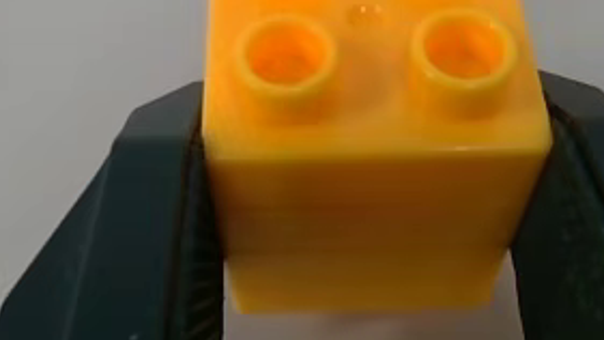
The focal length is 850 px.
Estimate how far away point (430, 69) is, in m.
0.074
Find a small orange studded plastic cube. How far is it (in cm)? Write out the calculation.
Location: (377, 130)
Opposite edges: (204, 107), (539, 97)
Apparent size = √((539 - 204)² + (107 - 97)²) = 335 px
Real size ≈ 3.1 cm
Depth = focal length · real size / apparent size = 850 · 3.1 / 335 = 7.9 cm
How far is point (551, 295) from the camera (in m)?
0.077
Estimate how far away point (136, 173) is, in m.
0.071
